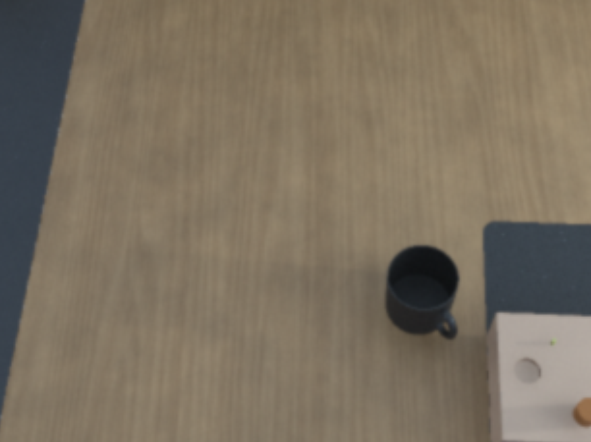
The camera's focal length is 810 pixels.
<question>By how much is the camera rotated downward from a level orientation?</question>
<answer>~61°.</answer>
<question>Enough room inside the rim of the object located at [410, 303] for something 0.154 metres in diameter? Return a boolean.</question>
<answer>False</answer>
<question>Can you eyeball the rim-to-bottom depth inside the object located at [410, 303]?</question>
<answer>~0.079 metres.</answer>
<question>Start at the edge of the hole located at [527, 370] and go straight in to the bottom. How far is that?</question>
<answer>~0.008 metres.</answer>
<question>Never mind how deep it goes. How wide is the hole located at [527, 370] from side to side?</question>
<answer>~0.029 metres.</answer>
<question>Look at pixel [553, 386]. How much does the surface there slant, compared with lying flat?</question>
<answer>~0°.</answer>
